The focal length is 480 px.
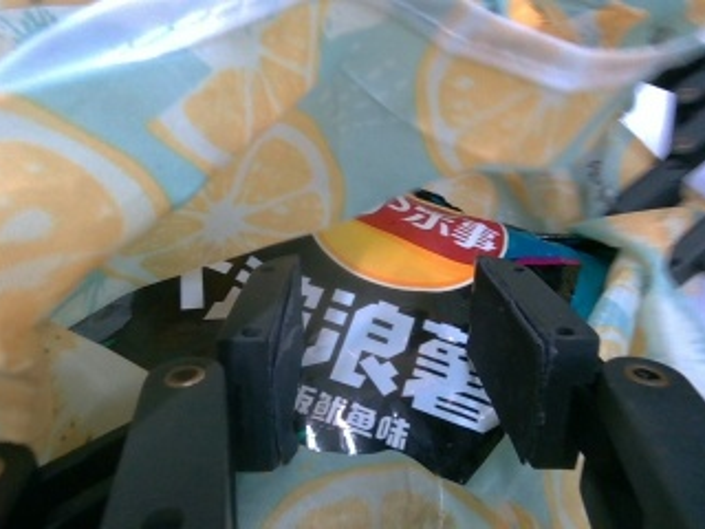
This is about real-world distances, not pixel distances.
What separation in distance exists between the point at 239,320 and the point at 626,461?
5.5cm

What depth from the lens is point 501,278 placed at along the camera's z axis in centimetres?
8.8

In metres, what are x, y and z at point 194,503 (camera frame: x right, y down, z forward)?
(-0.016, 0.024, 0.047)

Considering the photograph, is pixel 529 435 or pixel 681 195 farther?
pixel 681 195

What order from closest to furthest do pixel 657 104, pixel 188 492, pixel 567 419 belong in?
pixel 188 492
pixel 567 419
pixel 657 104

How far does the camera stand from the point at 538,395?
7.0 cm

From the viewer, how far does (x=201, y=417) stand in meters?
0.058

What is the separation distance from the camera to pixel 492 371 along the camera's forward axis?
8.7 cm

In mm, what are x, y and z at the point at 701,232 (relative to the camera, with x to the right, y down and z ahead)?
(117, -11, 163)

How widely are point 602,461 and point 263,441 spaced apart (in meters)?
0.048

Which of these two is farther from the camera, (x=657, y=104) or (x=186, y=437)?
(x=657, y=104)

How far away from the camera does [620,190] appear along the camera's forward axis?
0.180 m

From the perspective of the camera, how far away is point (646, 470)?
51mm

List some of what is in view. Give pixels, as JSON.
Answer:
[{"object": "lemon-print cloth bag", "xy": [205, 166]}, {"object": "black crisp packet", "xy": [404, 353]}]

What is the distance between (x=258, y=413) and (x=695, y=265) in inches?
6.40

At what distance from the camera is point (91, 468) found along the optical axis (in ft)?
0.198

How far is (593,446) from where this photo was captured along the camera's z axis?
0.220 feet

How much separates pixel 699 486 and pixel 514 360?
0.032 metres
